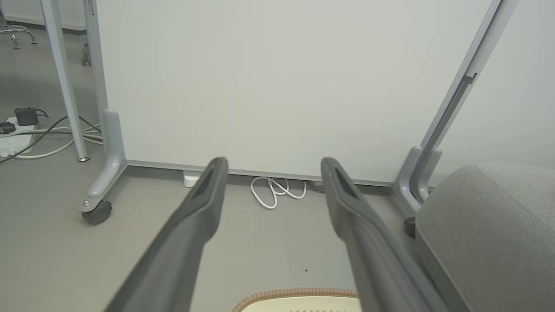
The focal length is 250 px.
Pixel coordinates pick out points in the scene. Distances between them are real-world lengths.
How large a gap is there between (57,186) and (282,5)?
0.806 m

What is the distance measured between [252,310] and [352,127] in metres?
0.564

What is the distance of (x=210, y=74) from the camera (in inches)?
25.28

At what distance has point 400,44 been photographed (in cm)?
63.8

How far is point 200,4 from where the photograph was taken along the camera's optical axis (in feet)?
1.819

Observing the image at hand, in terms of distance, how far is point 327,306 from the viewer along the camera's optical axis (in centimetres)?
43.9

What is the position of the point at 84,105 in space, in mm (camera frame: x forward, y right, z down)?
(1177, -923, -242)

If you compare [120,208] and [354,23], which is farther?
[120,208]

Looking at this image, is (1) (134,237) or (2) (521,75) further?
(2) (521,75)

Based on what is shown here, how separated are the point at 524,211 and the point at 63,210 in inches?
41.06

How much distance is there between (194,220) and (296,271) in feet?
2.017

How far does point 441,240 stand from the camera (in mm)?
572

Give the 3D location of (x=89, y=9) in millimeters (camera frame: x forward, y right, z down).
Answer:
(539, -425, -330)

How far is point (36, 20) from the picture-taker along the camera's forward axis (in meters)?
2.134

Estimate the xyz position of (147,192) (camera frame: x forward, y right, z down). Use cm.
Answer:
(76.5, -39.4, 11.0)

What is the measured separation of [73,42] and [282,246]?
2148mm

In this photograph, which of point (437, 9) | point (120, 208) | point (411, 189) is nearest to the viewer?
point (437, 9)

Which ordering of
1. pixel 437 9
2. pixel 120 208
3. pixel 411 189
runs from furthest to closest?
pixel 411 189 > pixel 120 208 > pixel 437 9

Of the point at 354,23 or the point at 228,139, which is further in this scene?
the point at 228,139

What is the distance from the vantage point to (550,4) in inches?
23.41

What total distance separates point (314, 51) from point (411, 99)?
0.337 meters

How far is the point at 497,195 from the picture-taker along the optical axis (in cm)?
47.9

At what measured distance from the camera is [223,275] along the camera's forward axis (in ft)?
1.931
